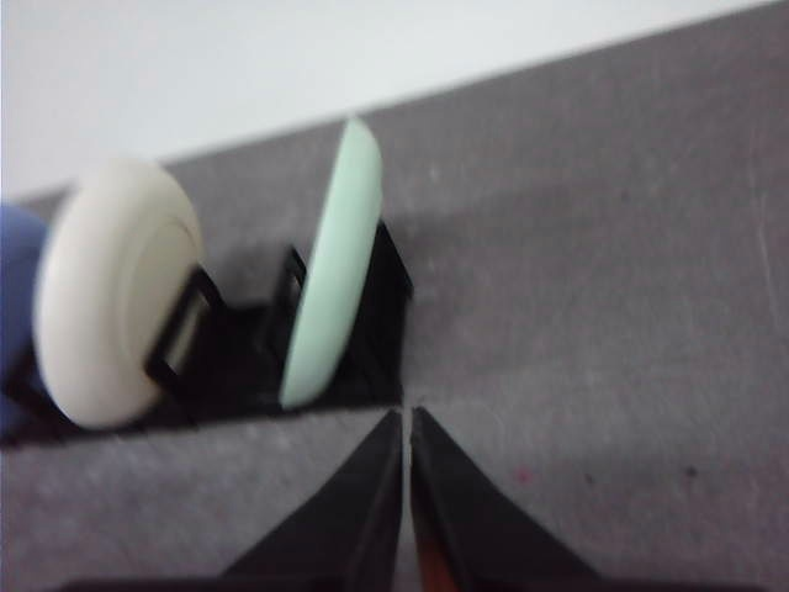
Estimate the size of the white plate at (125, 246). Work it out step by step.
Physical size ~ 18.3 cm
Edges: (70, 418), (150, 164)
Size in the image = sqrt((150 - 70)**2 + (418 - 164)**2) = 266 px
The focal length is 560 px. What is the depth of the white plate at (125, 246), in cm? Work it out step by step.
Distance from the camera = focal length * physical size / size in the image = 560 * 18.3 / 266 = 38.5 cm
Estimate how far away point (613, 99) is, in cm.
58.2
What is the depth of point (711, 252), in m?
0.404
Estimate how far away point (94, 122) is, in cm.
80.8
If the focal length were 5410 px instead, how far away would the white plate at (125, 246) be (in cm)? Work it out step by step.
Distance from the camera = focal length * physical size / size in the image = 5410 * 18.3 / 266 = 372.2 cm
